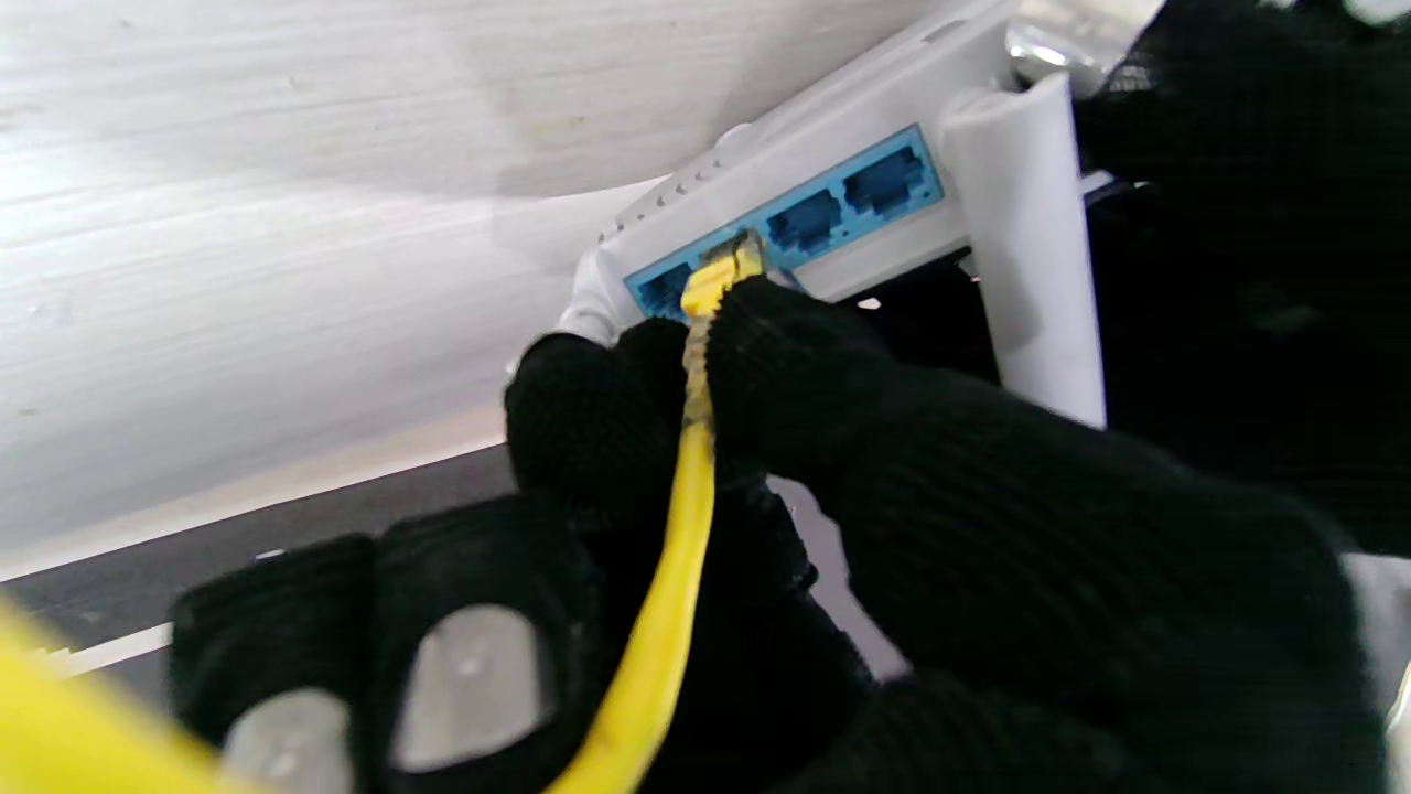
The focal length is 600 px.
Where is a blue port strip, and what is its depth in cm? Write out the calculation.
Pixel: (860, 218)
Edge pixels: (770, 202), (801, 264)
Size in pixels = √((801 − 770)² + (264 − 202)²) = 69 px
Physical size ≈ 1.4 cm
Distance = focal length × physical size / size in pixels = 600 × 1.4 / 69 = 12.2 cm
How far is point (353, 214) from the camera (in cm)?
16.8
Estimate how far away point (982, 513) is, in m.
0.06
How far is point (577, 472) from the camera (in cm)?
9.1
